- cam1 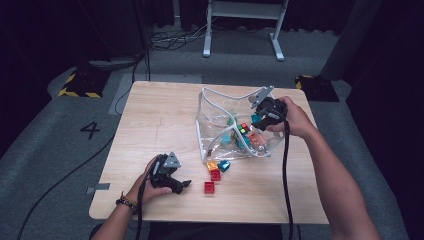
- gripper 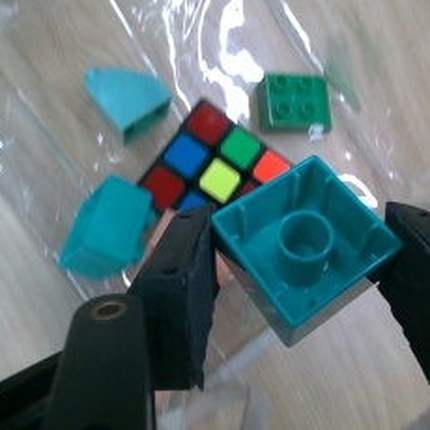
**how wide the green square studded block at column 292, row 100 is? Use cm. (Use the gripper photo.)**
4.2

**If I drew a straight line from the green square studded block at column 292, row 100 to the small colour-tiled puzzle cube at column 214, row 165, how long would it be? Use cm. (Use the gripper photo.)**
8.3

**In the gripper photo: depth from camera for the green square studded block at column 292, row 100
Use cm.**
24.1

